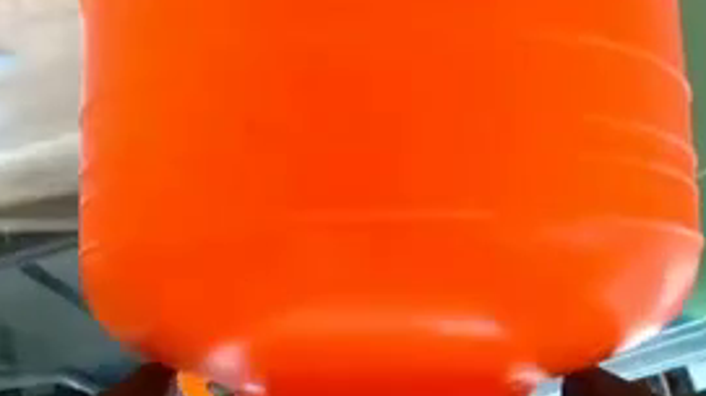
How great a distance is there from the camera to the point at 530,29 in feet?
0.269

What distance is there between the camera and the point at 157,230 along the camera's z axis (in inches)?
3.21

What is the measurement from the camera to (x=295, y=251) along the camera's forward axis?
0.256 feet

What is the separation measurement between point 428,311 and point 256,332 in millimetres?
17

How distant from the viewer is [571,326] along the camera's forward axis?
0.279 ft

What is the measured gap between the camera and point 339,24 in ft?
0.260

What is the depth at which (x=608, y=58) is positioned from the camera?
86 millimetres

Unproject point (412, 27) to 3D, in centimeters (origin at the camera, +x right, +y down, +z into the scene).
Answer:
(0.5, -1.6, 7.9)

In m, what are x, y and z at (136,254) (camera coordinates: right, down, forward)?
(-0.022, 0.006, 0.083)

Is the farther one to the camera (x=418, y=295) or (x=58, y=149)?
(x=58, y=149)

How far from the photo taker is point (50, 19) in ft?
0.823

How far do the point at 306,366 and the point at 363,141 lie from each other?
0.023m

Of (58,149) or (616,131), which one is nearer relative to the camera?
(616,131)

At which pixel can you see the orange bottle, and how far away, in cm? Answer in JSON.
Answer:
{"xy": [379, 147], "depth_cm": 7.8}

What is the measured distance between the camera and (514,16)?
8.1 centimetres

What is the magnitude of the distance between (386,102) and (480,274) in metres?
0.018

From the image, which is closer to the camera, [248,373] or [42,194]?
[248,373]
